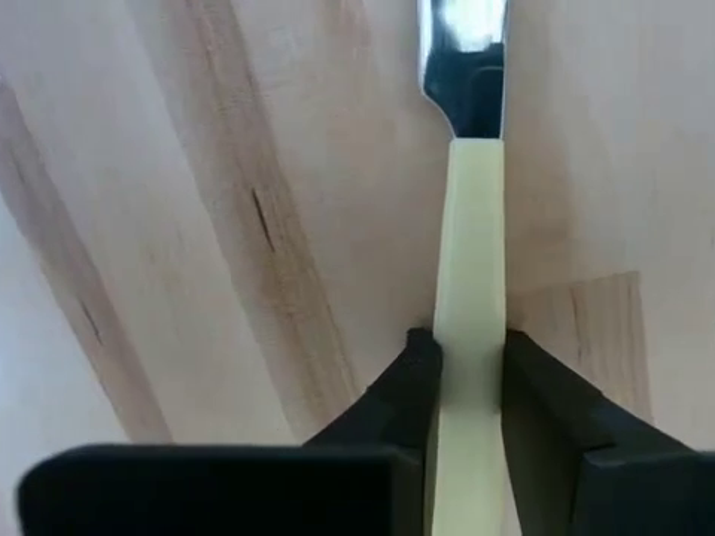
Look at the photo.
Question: If pixel rows were numbered from the bottom of the photo upward, which of the cream-handled knife at pixel <475, 191> or the cream handle at pixel <469, 302> would sit on a higher-numbered row?
Answer: The cream-handled knife.

Question: Cutting away the image from the top down, is the cream-handled knife at pixel <475, 191> gone before the cream handle at pixel <469, 302>?
Answer: Yes.

